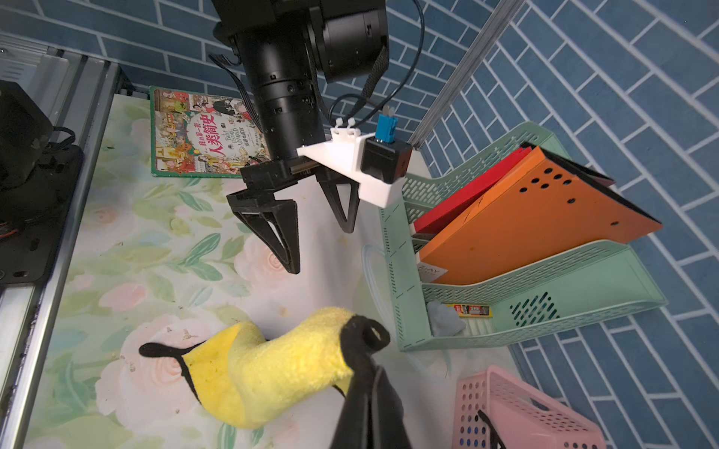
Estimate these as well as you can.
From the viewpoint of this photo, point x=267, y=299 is 15.3 inches away.
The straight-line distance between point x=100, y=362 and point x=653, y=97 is 31.9 inches.
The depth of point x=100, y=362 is 11.1 inches.
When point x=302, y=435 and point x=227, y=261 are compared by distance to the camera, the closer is point x=302, y=435.
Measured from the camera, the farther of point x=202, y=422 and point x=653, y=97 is point x=653, y=97.
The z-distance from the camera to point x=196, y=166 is 17.4 inches.
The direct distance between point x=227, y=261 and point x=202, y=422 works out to 7.6 inches.
